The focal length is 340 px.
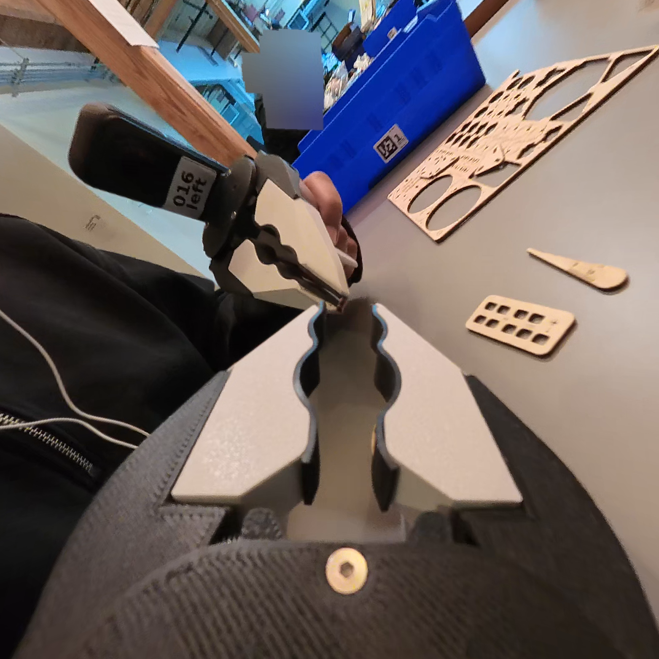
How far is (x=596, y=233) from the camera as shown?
0.556 feet

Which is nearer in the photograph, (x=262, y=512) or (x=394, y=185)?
(x=262, y=512)

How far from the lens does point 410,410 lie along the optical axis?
81mm

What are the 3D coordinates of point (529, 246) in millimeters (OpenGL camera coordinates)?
(122, 50, -200)

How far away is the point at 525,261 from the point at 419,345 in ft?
0.440

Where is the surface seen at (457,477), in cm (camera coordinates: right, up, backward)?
(2.6, -2.9, -6.5)

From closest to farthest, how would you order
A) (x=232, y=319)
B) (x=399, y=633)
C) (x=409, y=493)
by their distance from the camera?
1. (x=399, y=633)
2. (x=409, y=493)
3. (x=232, y=319)

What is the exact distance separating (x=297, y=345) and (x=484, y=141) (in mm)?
328

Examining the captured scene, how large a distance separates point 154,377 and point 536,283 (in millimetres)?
289

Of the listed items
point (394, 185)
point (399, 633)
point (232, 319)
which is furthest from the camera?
point (394, 185)

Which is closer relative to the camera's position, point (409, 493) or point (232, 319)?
point (409, 493)

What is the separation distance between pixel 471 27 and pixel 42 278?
0.788 meters

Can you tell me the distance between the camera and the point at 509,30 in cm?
48.1

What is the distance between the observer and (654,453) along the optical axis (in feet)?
0.339

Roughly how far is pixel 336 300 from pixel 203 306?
289mm

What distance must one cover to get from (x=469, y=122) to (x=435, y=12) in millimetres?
214

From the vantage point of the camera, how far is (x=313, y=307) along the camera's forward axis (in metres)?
0.127

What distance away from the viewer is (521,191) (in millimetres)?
238

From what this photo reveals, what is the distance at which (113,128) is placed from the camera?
195 mm

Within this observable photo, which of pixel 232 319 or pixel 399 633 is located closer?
pixel 399 633

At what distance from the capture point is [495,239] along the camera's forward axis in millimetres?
227

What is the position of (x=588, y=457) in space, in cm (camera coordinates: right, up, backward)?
(9.3, -4.6, -11.6)

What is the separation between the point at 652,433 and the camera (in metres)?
0.107
